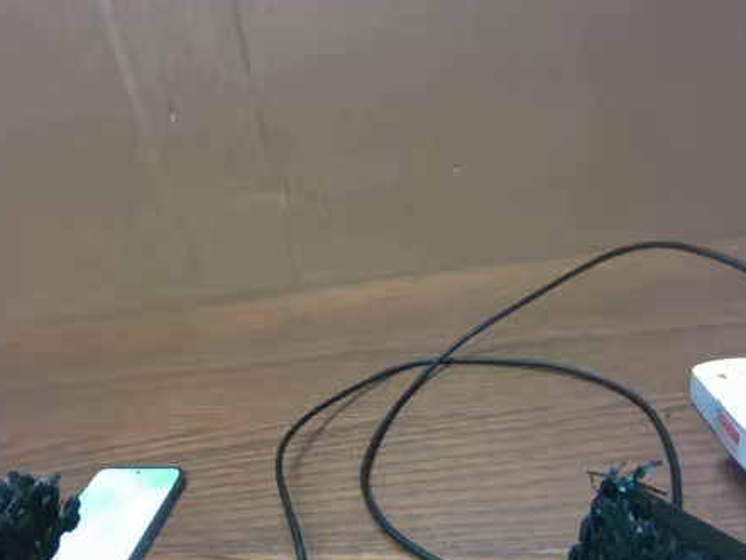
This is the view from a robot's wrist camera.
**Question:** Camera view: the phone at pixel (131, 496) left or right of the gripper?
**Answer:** Left

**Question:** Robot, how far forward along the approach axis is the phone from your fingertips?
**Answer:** 0.218 meters

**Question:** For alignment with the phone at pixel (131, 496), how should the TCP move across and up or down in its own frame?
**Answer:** Left 0.138 meters; down 0.210 meters

